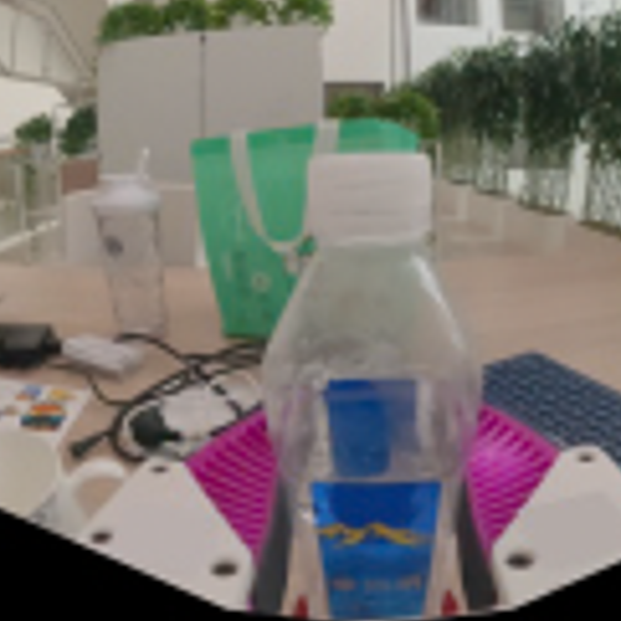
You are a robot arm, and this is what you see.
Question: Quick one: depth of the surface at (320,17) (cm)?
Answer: 254 cm

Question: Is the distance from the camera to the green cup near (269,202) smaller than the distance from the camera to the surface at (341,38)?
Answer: Yes

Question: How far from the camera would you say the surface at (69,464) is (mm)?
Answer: 330 mm

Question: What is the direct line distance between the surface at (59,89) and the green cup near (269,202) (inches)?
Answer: 248 in

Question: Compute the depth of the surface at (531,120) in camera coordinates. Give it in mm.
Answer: 3028 mm

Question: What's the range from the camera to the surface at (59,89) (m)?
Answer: 4.94 m

